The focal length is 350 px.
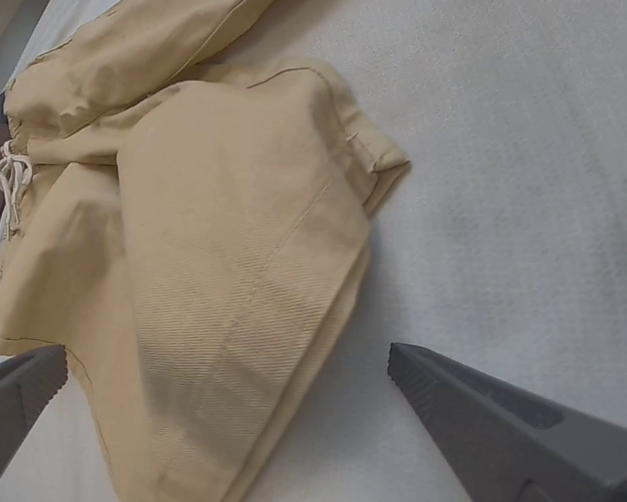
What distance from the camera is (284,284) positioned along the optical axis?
0.093 metres

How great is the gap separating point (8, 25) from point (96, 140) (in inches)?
43.35

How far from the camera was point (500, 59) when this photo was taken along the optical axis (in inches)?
4.13

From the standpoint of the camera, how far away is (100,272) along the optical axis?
0.180 metres

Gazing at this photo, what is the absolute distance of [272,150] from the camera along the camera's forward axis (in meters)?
0.107

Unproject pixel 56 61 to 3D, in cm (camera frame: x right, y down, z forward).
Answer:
(-31.1, -22.6, 30.6)

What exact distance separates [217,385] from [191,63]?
0.171 m

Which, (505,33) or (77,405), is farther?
(77,405)

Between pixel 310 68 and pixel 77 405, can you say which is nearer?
pixel 310 68

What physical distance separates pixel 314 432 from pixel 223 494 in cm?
4.2

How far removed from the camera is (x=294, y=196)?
10.3 centimetres

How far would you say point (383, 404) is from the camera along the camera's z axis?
104 millimetres

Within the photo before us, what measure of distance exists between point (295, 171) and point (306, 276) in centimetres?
3.3

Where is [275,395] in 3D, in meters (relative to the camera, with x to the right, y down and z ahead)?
(-0.010, 0.042, 0.099)

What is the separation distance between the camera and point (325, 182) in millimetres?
110

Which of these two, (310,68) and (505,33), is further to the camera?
(310,68)

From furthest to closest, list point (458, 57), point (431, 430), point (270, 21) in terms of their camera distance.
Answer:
1. point (270, 21)
2. point (458, 57)
3. point (431, 430)

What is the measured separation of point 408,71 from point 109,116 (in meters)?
0.199

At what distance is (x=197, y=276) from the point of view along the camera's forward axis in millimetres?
97

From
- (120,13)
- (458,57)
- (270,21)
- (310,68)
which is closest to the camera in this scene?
(458,57)

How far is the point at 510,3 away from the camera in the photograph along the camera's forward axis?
0.104 meters

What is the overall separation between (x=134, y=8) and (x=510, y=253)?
347mm

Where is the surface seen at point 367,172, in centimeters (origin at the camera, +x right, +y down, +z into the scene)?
(1.9, -2.6, 12.0)
